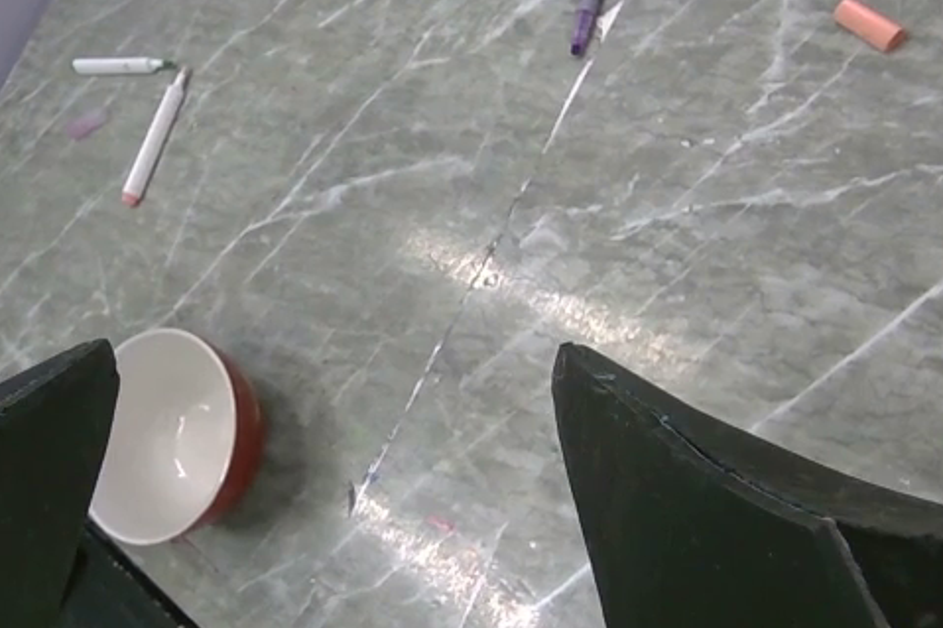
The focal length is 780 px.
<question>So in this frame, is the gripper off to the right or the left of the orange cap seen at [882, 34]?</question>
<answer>left</answer>
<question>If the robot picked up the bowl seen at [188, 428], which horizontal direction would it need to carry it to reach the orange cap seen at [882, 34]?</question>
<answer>right</answer>
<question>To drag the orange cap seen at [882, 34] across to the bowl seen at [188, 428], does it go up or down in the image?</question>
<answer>down</answer>
